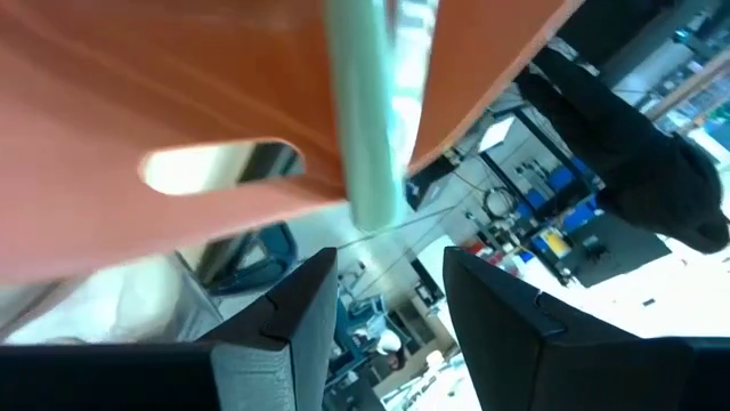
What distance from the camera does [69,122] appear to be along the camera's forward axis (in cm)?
8.1

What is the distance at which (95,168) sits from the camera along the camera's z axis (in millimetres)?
80

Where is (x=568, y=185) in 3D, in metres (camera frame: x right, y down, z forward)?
(1.496, -0.133, 2.692)

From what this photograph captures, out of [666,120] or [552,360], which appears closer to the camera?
[552,360]

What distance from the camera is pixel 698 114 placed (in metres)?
2.636

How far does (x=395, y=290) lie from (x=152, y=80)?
511.2 cm

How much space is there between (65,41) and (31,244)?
2.13 inches

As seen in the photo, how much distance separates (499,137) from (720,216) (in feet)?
5.510

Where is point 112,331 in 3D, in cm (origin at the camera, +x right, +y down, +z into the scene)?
(-19.5, 9.9, 28.6)

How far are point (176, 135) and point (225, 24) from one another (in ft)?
0.171

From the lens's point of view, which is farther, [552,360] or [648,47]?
[648,47]

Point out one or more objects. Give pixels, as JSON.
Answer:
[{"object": "pale utensil handle", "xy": [363, 127]}]

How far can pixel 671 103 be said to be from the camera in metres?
2.535

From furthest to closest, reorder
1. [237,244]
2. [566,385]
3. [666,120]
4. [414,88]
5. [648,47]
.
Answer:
[666,120]
[648,47]
[237,244]
[414,88]
[566,385]

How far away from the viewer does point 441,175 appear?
121.33 inches

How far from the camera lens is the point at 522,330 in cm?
6.7

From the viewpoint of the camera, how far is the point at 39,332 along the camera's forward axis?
22.6 cm

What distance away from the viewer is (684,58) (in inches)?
95.42
